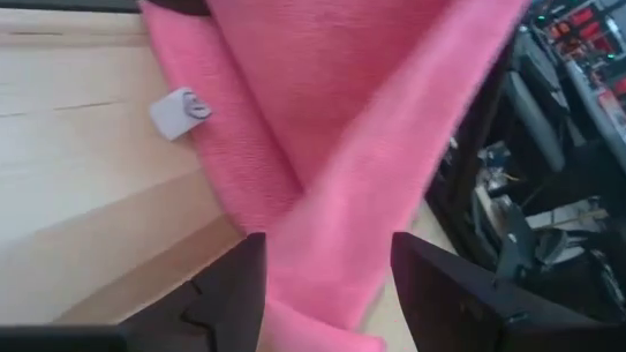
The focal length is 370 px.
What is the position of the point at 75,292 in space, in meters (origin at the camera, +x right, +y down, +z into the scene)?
(-0.086, 0.042, 0.130)

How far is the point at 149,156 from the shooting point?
0.571 feet

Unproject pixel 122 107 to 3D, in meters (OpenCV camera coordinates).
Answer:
(-0.091, -0.033, 0.175)

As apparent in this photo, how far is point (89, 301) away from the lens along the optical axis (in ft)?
0.433

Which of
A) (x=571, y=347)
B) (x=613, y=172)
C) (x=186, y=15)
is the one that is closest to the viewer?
(x=571, y=347)

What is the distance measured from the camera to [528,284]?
1.243 ft

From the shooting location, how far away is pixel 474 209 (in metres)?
0.365

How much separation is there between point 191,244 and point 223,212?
0.083 feet

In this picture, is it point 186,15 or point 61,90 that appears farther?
point 186,15

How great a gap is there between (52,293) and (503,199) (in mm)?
450

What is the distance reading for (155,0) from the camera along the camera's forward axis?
0.725 ft

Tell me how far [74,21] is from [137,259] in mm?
121

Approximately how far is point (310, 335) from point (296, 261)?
32 millimetres

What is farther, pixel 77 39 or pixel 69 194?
pixel 77 39

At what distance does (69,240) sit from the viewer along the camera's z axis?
0.445 ft

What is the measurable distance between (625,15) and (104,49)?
3490 mm

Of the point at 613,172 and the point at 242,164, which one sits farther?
the point at 613,172

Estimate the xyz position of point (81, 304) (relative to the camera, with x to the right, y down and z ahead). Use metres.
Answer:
(-0.084, 0.046, 0.130)

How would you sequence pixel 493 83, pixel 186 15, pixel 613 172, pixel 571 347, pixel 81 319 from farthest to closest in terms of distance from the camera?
pixel 613 172 → pixel 493 83 → pixel 186 15 → pixel 81 319 → pixel 571 347

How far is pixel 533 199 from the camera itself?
65.8 cm

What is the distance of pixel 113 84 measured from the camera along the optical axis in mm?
177

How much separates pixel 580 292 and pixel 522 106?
0.363m

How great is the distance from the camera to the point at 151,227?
0.161m
